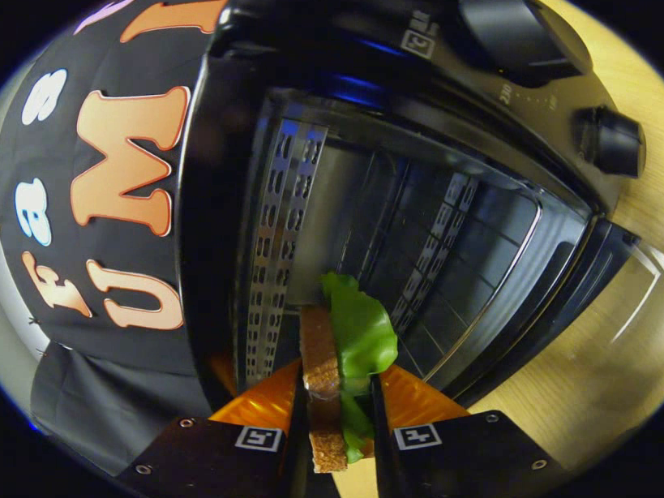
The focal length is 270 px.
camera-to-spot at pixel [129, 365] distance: 68.5 cm
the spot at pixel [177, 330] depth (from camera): 69.4 cm
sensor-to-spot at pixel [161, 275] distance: 57.0 cm
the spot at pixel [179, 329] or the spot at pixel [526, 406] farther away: The spot at pixel [179, 329]
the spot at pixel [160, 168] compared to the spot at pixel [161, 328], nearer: The spot at pixel [160, 168]
